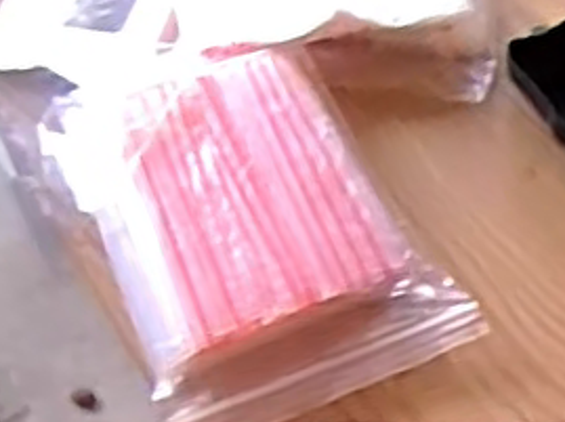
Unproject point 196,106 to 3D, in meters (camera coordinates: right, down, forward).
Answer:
(-0.041, -0.051, 0.581)

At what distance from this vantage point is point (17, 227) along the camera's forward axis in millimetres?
1497

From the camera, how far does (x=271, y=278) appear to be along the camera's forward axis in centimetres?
52.1

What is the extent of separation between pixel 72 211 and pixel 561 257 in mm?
230

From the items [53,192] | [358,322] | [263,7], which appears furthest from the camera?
[263,7]

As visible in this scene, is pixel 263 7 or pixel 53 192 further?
pixel 263 7

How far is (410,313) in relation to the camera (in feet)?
1.713

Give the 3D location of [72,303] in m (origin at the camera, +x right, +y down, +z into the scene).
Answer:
(-0.246, 0.107, 1.441)

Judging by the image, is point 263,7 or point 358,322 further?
point 263,7

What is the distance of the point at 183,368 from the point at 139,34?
196 mm

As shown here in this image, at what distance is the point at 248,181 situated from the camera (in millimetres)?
558

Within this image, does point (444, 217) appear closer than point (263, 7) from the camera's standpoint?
Yes

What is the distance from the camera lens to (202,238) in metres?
0.539

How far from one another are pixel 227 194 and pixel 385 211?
73mm

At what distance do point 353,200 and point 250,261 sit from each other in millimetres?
56

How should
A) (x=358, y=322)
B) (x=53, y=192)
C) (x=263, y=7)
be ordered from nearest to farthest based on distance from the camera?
(x=358, y=322) → (x=53, y=192) → (x=263, y=7)

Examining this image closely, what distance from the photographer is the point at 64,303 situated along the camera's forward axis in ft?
4.729

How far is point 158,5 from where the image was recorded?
2.107 ft

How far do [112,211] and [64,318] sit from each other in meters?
0.907

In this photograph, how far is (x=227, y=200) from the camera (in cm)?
55.4

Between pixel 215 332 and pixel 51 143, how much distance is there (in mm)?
148

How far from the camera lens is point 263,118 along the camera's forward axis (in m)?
0.580

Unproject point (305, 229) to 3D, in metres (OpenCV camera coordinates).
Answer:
(0.010, 0.008, 0.535)
